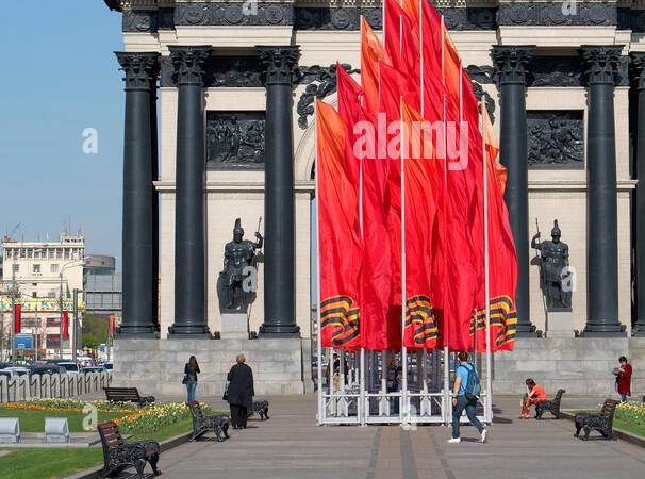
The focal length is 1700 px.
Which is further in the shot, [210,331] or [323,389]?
[210,331]

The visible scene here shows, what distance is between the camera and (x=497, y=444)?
3827 centimetres

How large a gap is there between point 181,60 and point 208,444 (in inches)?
1148

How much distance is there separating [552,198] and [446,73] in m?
24.2

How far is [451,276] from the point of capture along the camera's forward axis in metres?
42.9

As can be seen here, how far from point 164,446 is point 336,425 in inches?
380

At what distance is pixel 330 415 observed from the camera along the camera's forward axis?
46673 millimetres

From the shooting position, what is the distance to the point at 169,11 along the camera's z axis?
2667 inches

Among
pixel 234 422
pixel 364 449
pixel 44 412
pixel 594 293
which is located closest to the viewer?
pixel 364 449

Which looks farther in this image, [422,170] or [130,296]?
[130,296]

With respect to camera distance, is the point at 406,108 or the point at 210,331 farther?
the point at 210,331

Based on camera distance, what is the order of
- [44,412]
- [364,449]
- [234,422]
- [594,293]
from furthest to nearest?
[594,293], [44,412], [234,422], [364,449]

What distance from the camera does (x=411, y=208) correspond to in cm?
4281

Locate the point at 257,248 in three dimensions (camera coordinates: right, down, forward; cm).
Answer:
(-252, 35, 6613)

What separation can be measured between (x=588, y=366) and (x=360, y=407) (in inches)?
805

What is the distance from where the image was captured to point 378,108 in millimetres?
43002

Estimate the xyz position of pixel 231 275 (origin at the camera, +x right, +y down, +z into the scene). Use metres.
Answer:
(-3.49, 1.37, 65.83)

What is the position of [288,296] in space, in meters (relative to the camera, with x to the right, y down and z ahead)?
(-1.26, 2.15, 64.68)

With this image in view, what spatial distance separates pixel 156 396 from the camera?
6431cm

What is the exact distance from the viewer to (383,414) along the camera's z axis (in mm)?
45657

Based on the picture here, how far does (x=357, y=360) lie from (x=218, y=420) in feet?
27.4

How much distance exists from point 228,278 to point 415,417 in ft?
69.7

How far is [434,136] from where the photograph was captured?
42668mm
